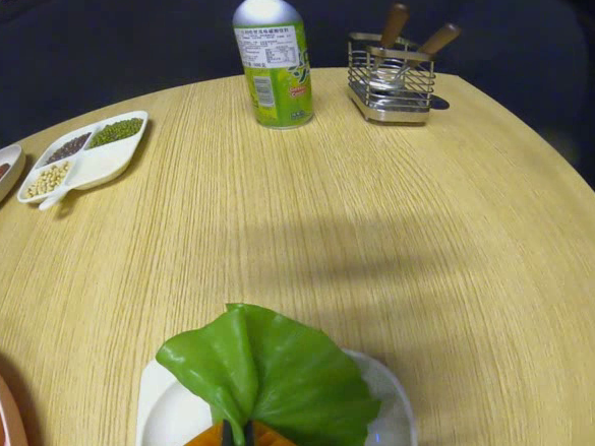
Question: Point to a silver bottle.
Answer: (x=272, y=56)

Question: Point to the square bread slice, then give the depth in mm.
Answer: square bread slice not found

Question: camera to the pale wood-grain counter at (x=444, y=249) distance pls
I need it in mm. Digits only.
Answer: 214

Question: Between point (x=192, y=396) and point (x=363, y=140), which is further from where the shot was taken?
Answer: point (x=363, y=140)

